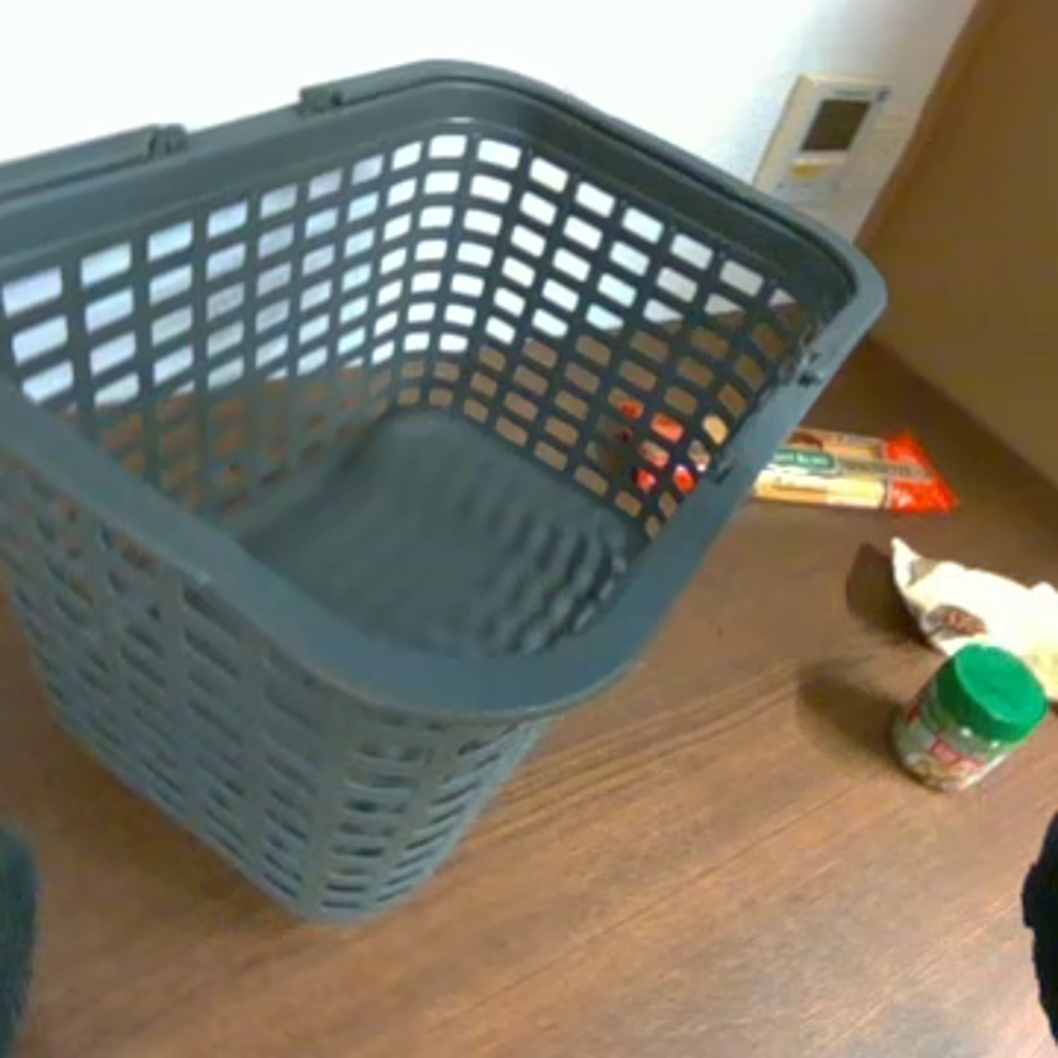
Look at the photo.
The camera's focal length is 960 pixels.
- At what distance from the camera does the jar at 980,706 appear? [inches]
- 23.4 inches
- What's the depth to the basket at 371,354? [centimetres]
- 64.3 centimetres
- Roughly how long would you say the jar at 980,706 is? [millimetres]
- 100 millimetres
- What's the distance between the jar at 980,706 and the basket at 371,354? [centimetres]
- 45.4 centimetres
